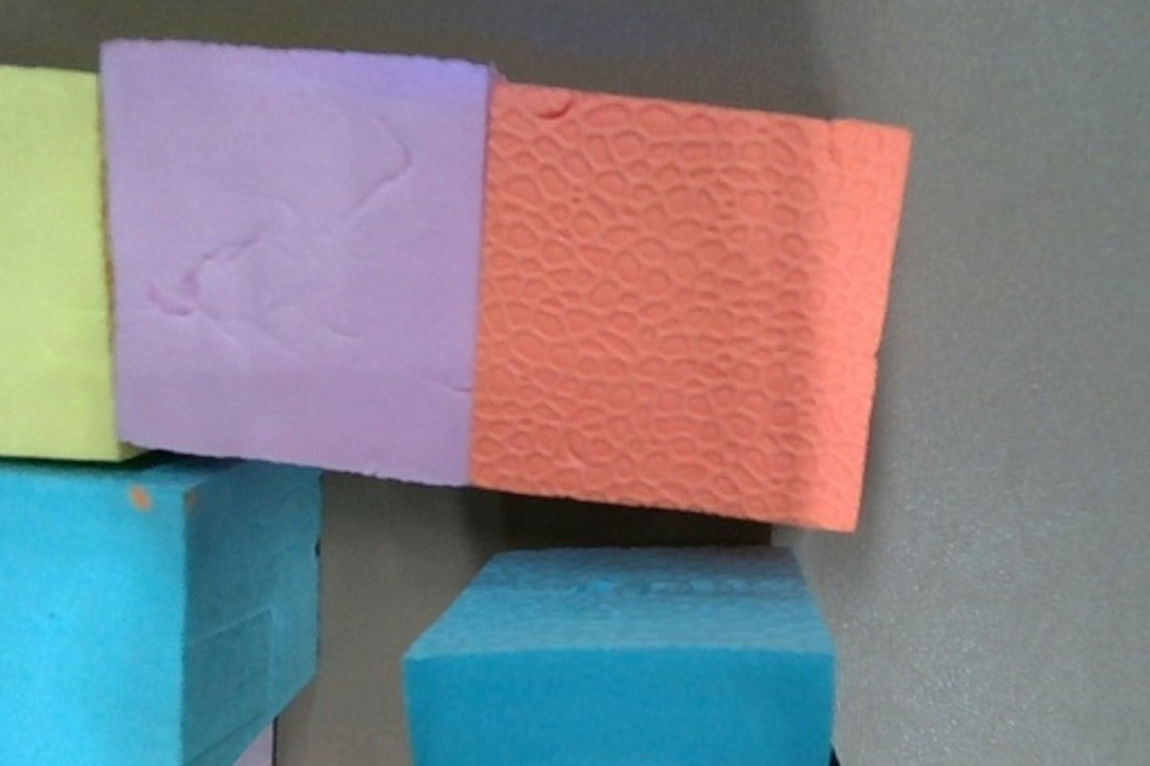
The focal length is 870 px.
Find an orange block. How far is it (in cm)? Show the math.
Position in the image: (685, 263)
Opposite edges: (481, 282), (880, 329)
Size in the image = √((880 − 481)² + (329 − 282)²) = 402 px
Real size ≈ 5.8 cm
Distance from the camera = focal length × real size / size in the image = 870 × 5.8 / 402 = 12.6 cm
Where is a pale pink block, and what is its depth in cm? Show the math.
Position in the image: (299, 188)
Opposite edges: (274, 459), (296, 52)
Size in the image = √((296 − 274)² + (459 − 52)²) = 408 px
Real size ≈ 6.1 cm
Distance from the camera = focal length × real size / size in the image = 870 × 6.1 / 408 = 13.0 cm
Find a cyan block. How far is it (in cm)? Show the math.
Position in the image: (620, 709)
Opposite edges: (415, 757), (827, 757)
Size in the image = 827 − 415 = 412 px
Real size ≈ 5.6 cm
Distance from the camera = focal length × real size / size in the image = 870 × 5.6 / 412 = 11.8 cm
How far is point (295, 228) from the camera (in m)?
0.13
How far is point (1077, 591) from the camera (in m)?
0.19
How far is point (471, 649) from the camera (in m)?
0.12
